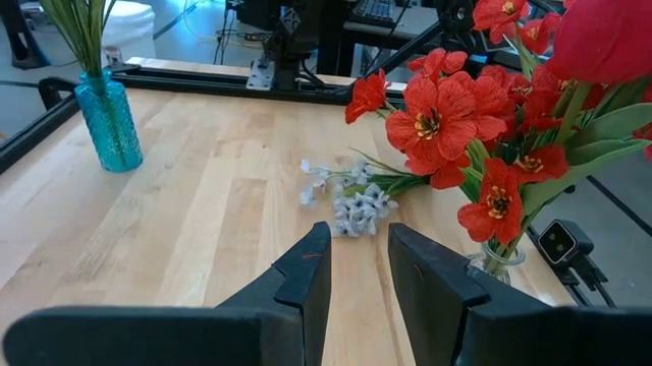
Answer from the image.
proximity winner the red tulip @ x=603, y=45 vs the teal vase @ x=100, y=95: The red tulip.
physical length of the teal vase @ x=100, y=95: 13.2 centimetres.
